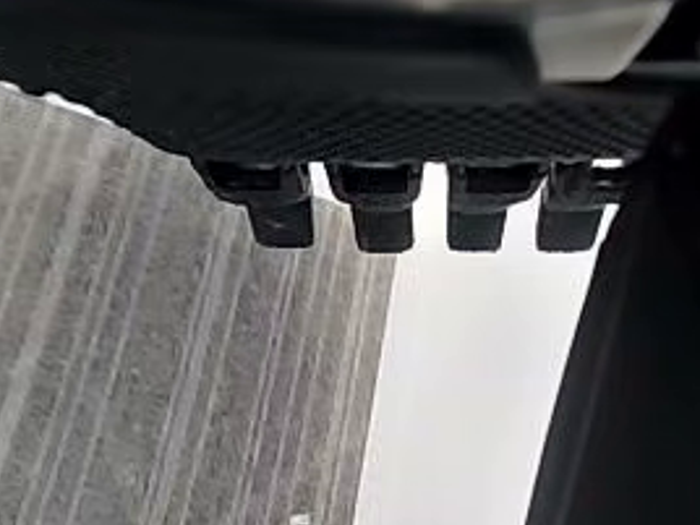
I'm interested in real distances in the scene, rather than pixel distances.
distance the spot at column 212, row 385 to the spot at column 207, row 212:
6.2 inches
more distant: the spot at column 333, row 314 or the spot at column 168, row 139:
The spot at column 333, row 314
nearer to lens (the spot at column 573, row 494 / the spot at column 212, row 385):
The spot at column 573, row 494
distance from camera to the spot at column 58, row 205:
26.8 inches
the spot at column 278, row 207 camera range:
4.9 inches
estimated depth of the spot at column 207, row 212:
28.4 inches
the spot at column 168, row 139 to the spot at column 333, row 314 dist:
25.2 inches
